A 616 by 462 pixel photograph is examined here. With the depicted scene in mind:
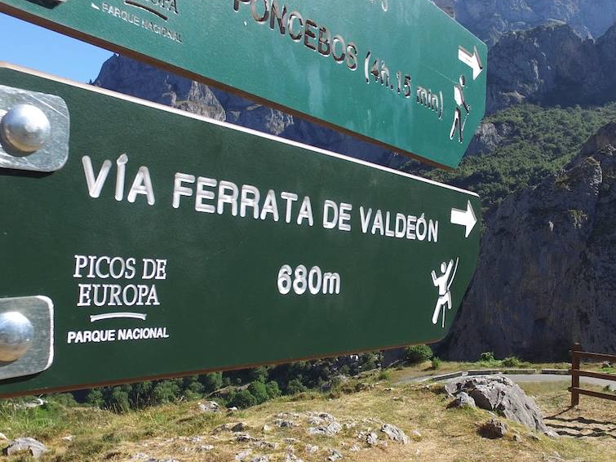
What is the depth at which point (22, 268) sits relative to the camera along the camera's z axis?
3.83 feet

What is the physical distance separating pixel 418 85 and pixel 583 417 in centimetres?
1110

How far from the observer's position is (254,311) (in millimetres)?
1551

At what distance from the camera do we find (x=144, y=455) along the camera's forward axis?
7.77 meters

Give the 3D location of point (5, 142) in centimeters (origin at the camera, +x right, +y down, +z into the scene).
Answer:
(-49, -15, 112)

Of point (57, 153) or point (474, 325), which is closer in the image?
point (57, 153)

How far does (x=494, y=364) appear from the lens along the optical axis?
22725 millimetres

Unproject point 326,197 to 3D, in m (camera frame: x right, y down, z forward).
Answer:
(0.06, -0.09, 1.75)

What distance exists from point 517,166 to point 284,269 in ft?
261

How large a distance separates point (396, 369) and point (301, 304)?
20.3m

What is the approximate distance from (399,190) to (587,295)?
53.7m

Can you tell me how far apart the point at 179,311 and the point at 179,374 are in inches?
5.2

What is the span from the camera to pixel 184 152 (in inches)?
55.4

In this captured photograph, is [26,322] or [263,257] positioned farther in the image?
[263,257]

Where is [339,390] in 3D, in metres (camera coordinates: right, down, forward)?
(0.77, 3.86, 15.04)

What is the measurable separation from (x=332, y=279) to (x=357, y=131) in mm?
472

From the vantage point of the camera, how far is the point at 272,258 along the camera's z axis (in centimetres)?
159

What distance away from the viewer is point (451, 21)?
2406 millimetres

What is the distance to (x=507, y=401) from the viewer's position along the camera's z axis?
32.8 feet

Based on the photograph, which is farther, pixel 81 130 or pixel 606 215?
pixel 606 215

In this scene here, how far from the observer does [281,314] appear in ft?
5.32

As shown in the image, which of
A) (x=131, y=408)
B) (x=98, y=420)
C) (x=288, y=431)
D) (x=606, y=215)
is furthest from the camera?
(x=606, y=215)

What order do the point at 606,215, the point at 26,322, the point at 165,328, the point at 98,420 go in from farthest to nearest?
the point at 606,215, the point at 98,420, the point at 165,328, the point at 26,322
